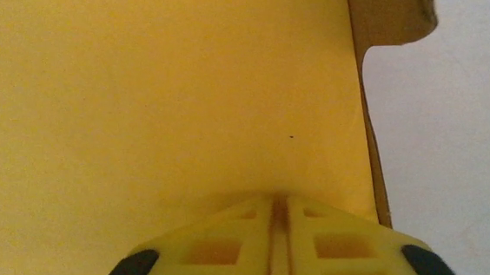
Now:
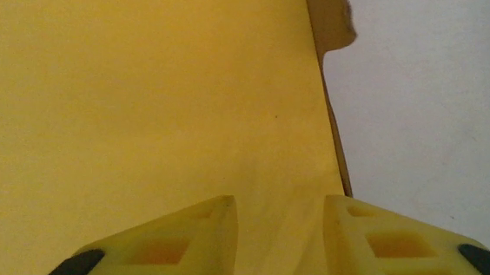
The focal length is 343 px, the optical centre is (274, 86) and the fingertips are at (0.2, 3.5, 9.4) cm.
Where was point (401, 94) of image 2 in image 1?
[458, 99]
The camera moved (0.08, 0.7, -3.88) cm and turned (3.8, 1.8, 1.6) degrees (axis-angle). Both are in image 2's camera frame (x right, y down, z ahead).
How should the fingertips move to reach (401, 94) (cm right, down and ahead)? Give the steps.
Same point in image 1: (458, 99)
Lens distortion: small
Without the rotation = (458, 99) rotated by (-3.8, -1.8, -1.6) degrees = (446, 117)
Parallax in x = 446 - 401 = 45 px
Pixels from centre = 446 - 274 = 172 px
Depth = (focal length * move right - pixels from centre * move ahead) / parallax = (343 * 0.08 - 172 * (-3.88)) / 45 = (27.44 - (-667.36)) / 45 = 694.8 / 45 = 15.4 cm
Right of the camera = (x - centre x) * depth / focal length = (401 - 274) * 15.4 / 343 = 5.7 cm
Down from the camera = (y - centre y) * depth / focal length = (94 - 86) * 15.4 / 343 = 0.4 cm
From the fingertips = (right, down, depth) - fingertips = (5.7, 0.4, 15.4) - (0.2, 3.5, 9.4) = (5.5, -3.1, 6.0) cm
Is that point where the fingertips would close? no
